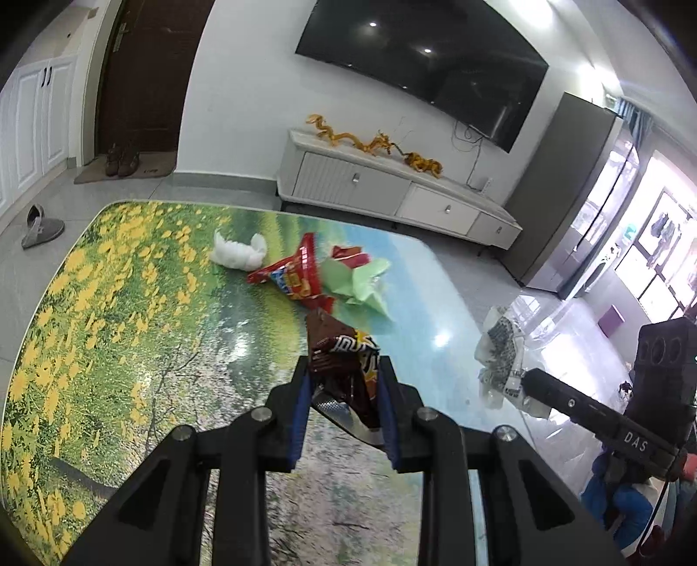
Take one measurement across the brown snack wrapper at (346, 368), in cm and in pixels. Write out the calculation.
True span ≈ 2.9 cm
Edge pixels: (309, 369), (377, 368)
Apparent span = √((377 - 309)² + (369 - 368)²) = 68 px
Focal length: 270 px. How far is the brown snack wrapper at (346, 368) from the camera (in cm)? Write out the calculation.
Distance = focal length × true span / apparent span = 270 × 2.9 / 68 = 11.5 cm
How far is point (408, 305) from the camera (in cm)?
35.1
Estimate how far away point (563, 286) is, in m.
2.108
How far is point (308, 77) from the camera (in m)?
1.007
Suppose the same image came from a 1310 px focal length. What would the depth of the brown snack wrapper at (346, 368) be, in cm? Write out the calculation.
Distance = focal length × true span / apparent span = 1310 × 2.9 / 68 = 55.9 cm
